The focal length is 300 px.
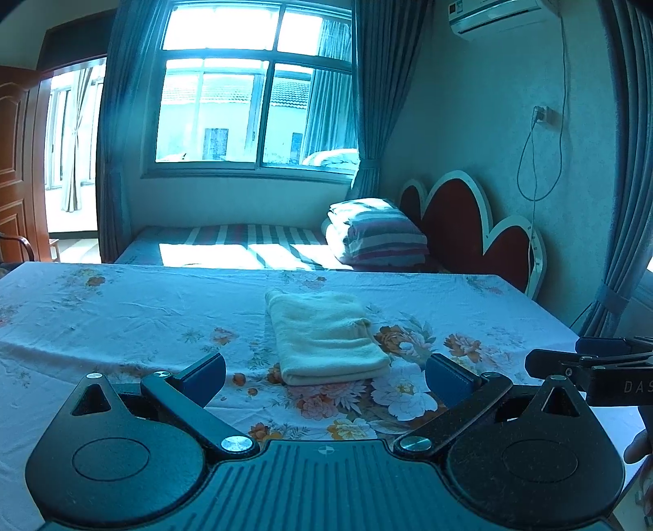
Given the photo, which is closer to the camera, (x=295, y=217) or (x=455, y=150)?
(x=455, y=150)

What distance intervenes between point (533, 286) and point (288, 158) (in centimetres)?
187.0

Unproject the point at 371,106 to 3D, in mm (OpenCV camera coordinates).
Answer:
(307, -1265, 1934)

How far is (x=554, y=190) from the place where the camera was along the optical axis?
1048 millimetres

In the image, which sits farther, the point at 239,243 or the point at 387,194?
the point at 387,194

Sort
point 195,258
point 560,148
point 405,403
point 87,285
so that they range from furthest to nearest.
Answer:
point 195,258
point 560,148
point 87,285
point 405,403

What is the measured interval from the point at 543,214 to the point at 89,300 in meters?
1.70

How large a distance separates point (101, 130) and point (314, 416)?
83.94 inches

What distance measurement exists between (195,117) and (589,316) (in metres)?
2.57

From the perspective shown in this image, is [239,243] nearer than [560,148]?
No

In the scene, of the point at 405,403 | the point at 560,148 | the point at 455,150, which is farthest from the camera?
the point at 455,150

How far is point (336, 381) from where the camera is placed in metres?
0.49

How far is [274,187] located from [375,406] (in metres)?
1.91

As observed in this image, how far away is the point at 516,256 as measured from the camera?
1246 millimetres

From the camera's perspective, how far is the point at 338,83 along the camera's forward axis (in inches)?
78.68

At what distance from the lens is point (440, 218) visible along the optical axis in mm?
1841

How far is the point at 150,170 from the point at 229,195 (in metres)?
0.63

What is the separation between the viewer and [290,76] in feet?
6.21

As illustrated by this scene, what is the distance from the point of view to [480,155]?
149.7 centimetres

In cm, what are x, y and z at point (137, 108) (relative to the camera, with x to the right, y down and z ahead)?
(-130.3, -118.1, 153.2)

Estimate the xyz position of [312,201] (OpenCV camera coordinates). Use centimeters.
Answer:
(-11.6, -59.9, 221.4)

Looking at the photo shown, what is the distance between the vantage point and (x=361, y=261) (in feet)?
5.58

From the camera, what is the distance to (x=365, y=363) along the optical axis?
0.51 metres
